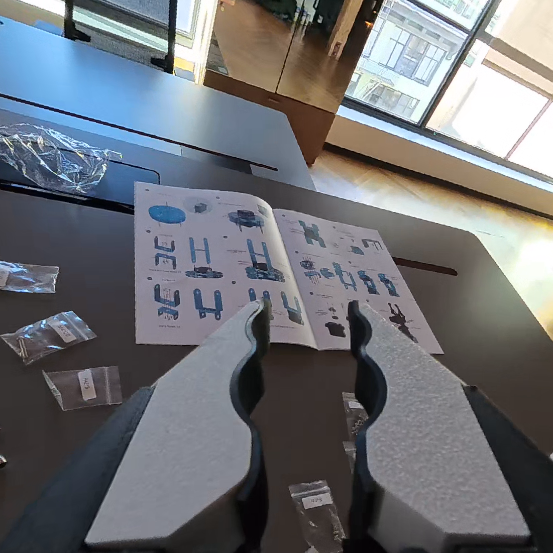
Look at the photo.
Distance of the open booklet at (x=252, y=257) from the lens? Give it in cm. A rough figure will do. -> 56 centimeters
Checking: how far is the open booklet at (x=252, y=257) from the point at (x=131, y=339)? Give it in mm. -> 201 millimeters
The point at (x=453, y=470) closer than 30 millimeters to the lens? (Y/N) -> N
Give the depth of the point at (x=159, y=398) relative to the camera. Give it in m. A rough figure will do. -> 0.09 meters
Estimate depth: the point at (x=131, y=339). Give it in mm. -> 416 millimeters
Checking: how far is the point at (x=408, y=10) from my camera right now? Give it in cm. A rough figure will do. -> 345 centimeters
